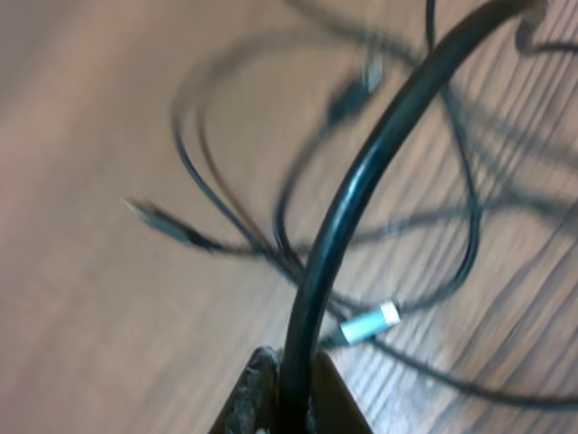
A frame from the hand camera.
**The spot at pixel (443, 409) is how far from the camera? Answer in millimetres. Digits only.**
219

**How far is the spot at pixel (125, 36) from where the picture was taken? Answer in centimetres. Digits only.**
35.7

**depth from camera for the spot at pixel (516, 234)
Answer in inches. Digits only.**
8.9

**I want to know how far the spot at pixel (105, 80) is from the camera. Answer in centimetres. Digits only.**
35.3

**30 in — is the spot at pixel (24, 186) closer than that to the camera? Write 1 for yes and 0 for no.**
1

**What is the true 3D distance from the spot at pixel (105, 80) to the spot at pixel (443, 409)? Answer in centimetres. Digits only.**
31.1

